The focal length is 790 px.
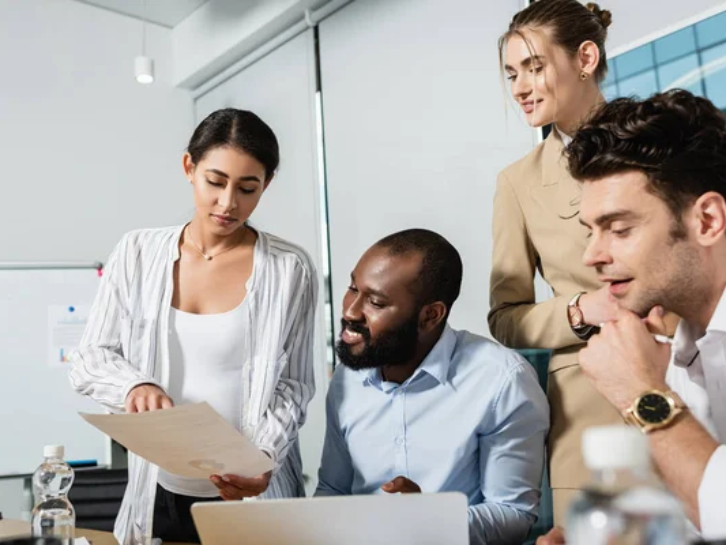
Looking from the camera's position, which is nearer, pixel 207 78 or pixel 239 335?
pixel 239 335

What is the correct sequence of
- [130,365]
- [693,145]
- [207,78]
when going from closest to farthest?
[693,145] < [130,365] < [207,78]

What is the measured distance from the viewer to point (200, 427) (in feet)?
4.23

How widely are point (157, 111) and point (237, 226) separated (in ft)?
10.3

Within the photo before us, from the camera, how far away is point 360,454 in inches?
68.4

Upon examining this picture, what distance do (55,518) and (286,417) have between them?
1.68 ft

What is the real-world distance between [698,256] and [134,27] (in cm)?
429

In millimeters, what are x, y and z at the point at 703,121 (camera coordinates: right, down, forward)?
(523, -231, 1224)

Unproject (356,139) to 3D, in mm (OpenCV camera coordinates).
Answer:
(-32, -628, 3746)

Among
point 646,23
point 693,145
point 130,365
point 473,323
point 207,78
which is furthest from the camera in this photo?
point 207,78

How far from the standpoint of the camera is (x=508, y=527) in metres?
1.47

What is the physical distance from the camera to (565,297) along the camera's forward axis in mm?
1578

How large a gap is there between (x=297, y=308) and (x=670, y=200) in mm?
935

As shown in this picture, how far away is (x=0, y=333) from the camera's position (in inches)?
157

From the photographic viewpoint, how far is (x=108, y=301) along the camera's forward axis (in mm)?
1796

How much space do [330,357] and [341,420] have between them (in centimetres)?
210

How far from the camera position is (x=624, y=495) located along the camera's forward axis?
0.61 m

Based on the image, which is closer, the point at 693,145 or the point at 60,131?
the point at 693,145

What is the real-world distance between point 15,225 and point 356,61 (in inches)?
79.1

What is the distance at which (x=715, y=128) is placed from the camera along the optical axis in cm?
122

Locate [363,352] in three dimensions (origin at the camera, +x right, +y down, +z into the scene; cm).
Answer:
(0, 18, 177)

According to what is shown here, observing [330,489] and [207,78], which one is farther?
[207,78]

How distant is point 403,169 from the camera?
3.45 meters
